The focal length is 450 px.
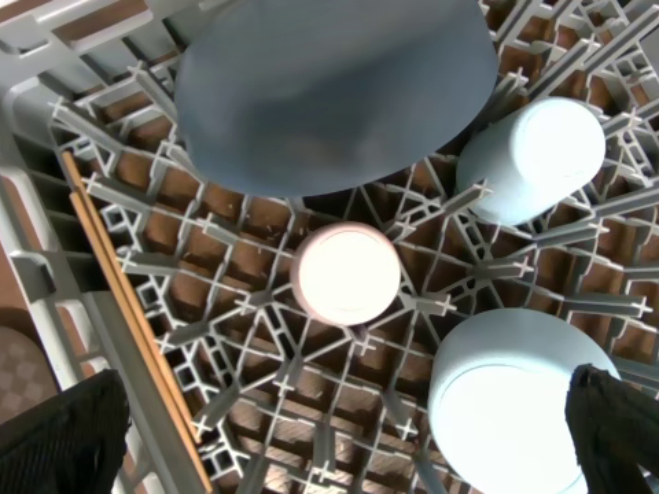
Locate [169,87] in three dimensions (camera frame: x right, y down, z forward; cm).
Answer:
(-12.3, -12.3, 34.4)

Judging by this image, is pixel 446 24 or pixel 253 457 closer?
pixel 446 24

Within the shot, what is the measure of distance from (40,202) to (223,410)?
0.185 m

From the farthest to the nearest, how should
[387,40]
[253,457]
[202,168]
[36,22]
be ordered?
[253,457] > [36,22] > [202,168] > [387,40]

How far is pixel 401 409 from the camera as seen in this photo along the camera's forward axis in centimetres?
32.3

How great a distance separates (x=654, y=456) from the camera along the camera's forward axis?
69mm

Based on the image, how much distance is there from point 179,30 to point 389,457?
36.3 cm

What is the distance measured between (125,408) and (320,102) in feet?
0.522

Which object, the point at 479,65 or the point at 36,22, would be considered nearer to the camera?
the point at 479,65

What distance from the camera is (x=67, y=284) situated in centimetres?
28.9

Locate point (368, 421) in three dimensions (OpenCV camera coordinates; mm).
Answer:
(30, 135, 343)

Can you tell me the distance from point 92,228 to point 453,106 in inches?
10.66

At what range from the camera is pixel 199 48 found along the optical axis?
0.263m

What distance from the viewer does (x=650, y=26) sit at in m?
0.289

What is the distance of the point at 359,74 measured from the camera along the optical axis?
20.9cm

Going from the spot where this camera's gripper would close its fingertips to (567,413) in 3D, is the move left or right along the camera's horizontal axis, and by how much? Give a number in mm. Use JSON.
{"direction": "right", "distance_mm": 50}

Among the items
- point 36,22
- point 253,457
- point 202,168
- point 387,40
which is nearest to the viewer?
point 387,40

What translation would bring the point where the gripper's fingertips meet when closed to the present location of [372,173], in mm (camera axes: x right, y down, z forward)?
(19, -70, 120)

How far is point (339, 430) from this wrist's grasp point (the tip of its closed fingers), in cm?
26.4

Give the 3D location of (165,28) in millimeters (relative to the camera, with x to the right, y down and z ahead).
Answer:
(-121, -162, 329)

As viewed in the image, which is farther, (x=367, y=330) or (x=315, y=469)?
(x=367, y=330)

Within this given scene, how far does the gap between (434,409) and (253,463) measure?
139 millimetres

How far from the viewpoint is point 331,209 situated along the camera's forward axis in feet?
1.153

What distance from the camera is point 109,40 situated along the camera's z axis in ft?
1.031

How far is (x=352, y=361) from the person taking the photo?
1.134 ft

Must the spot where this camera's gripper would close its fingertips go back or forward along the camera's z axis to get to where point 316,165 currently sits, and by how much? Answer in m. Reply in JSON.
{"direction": "forward", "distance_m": 0.120}

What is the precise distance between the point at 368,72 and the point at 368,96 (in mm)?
12
